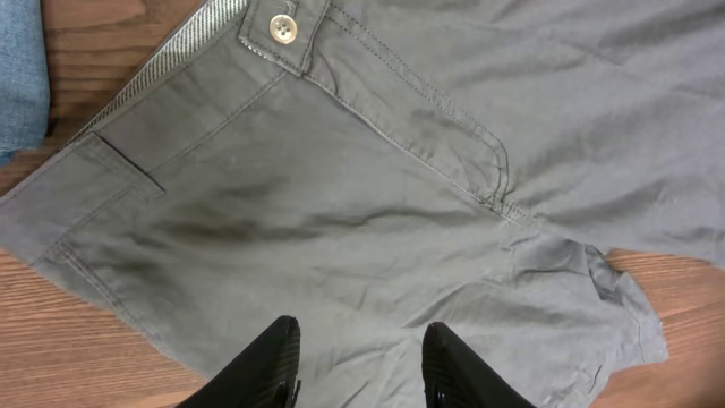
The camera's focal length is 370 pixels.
- With a tolerance of 0.041 metres, is the gripper pointed at the metal button?
- nope
- Please say distance from gripper finger tip until the grey-olive shorts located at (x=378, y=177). Use a full sentence.
- Distance from the claw tips to the grey-olive shorts is estimated at 0.175 metres.
